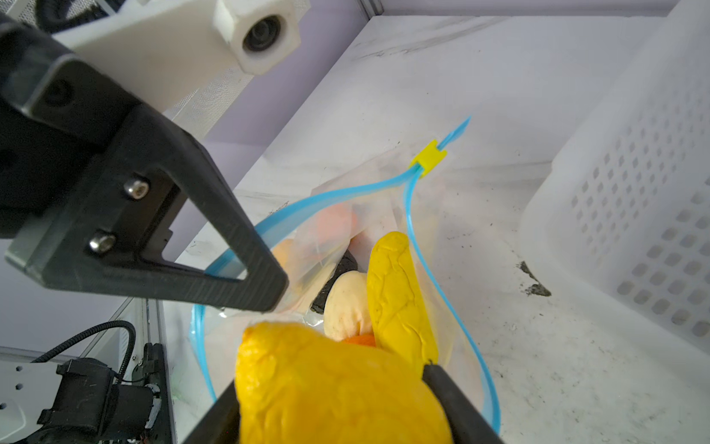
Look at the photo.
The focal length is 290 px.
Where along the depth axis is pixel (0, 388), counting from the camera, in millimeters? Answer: 272 millimeters
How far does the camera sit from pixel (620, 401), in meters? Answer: 0.201 meters
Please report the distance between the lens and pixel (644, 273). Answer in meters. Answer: 0.218 meters
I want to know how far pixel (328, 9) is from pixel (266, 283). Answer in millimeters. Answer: 643 millimeters
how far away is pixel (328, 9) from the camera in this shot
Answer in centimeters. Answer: 58.5 centimeters
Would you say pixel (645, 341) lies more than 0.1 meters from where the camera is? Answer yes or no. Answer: yes
